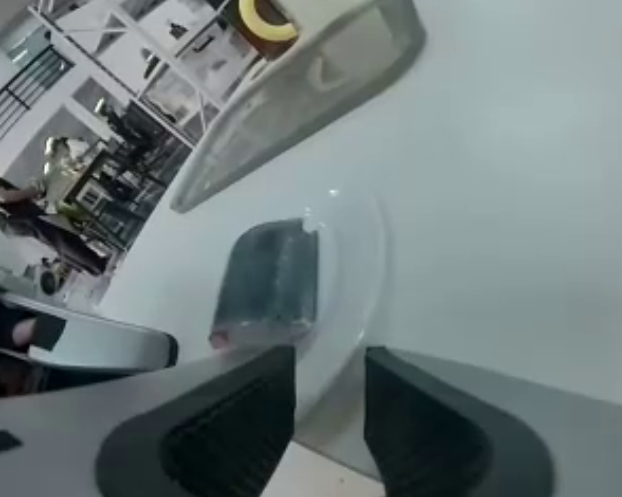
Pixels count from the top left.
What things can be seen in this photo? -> A white table with a plate, a dark grey object with a rounded corner, a translucent tray-like object and black gripper fingers, with people and furniture in the background.
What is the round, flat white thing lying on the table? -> A plate
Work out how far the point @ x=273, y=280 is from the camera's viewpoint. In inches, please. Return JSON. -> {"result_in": 5.8}
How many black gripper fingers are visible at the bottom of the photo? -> There are two black gripper fingers.
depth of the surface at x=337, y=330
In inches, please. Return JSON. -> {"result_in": 5.3}
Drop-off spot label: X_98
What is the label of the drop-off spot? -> The drop-off spot is labelled X_98.
